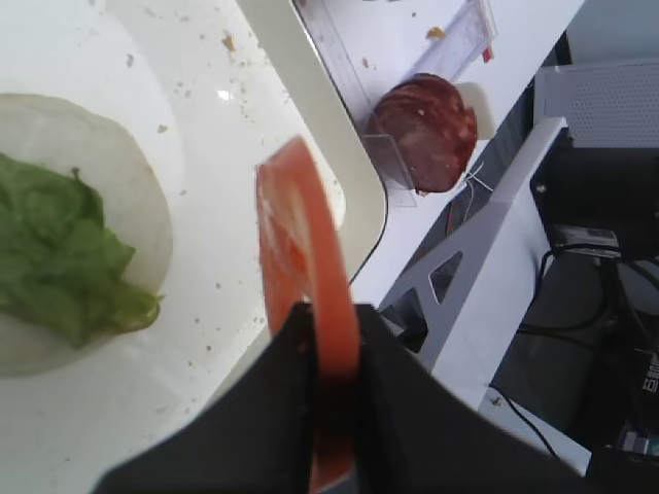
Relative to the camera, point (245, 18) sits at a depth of 23 cm.
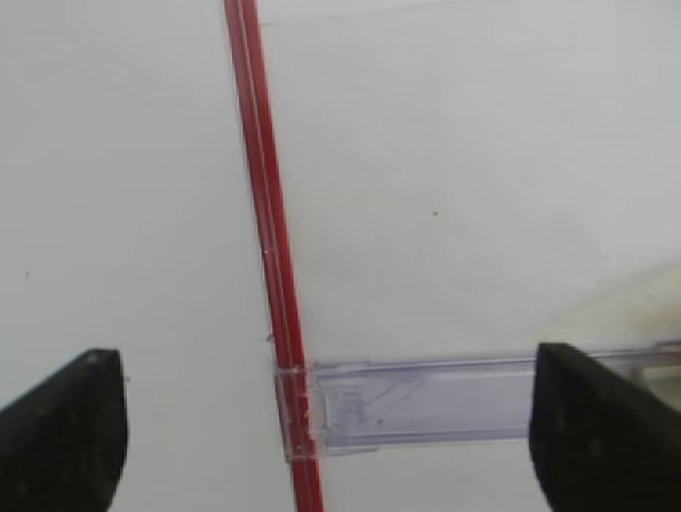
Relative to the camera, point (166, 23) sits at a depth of 22 cm.
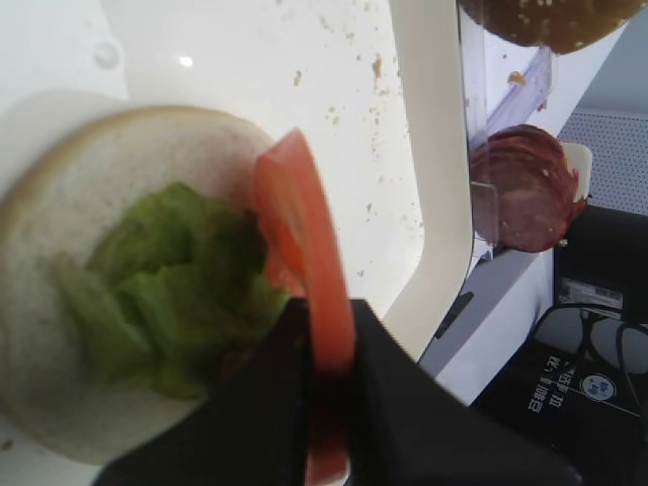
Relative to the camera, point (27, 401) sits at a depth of 10 cm.
